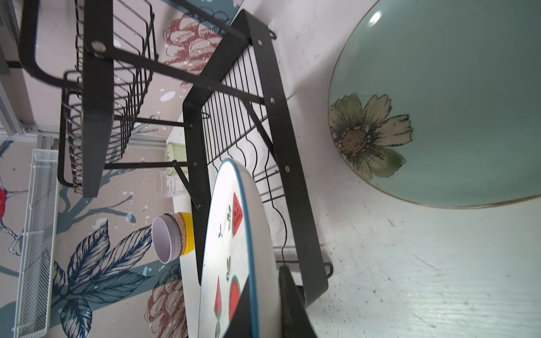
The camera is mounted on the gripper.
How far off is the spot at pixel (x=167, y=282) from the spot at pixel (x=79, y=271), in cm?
26.1 cm

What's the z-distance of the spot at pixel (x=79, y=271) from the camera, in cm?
57.9 cm

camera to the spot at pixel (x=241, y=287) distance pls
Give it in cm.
13.5 cm

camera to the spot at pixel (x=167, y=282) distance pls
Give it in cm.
70.6 cm

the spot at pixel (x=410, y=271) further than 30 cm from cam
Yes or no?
No

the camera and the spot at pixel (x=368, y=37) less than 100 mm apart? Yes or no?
No

